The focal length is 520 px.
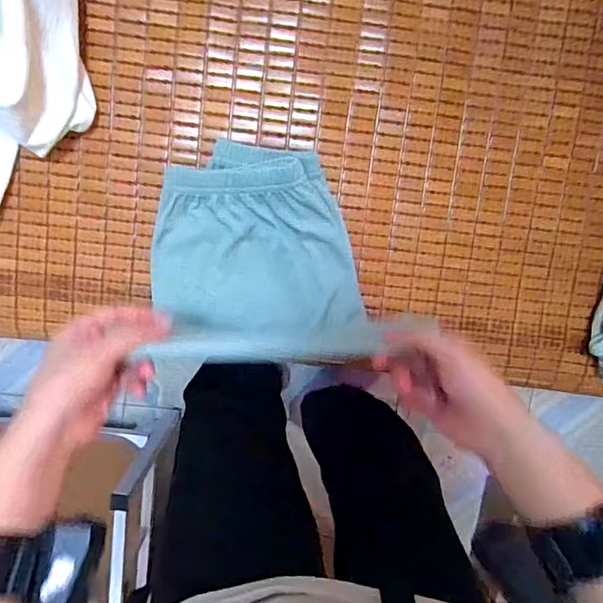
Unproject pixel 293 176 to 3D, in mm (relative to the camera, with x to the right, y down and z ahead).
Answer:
(-8, -131, 541)

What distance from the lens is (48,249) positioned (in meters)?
0.593

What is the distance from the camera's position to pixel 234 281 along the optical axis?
1.946 ft

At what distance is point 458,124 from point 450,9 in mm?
121

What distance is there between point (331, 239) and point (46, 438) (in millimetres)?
345

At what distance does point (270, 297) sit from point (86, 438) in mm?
277

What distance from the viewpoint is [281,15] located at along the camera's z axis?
1.837 ft

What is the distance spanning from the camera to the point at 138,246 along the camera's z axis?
0.594 metres

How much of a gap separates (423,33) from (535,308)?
341 mm

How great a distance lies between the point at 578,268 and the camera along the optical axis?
0.618 meters

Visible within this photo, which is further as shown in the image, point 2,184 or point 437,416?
point 2,184

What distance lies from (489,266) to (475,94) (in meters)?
0.194

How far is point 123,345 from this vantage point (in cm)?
37.4

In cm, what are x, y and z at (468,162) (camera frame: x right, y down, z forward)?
(19.0, -15.9, 59.1)

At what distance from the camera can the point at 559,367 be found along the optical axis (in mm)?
632

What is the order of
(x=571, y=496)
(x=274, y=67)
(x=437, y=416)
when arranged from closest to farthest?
(x=571, y=496) → (x=437, y=416) → (x=274, y=67)

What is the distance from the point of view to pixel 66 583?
0.316 m

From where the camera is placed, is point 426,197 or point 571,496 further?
point 426,197

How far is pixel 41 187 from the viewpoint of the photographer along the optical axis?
1.909 feet

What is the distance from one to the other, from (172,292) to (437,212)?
1.046 feet

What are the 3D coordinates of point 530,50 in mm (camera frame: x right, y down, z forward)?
(254, -277, 573)

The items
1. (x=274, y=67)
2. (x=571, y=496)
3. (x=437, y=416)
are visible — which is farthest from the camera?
(x=274, y=67)

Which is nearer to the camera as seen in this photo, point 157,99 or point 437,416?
point 437,416
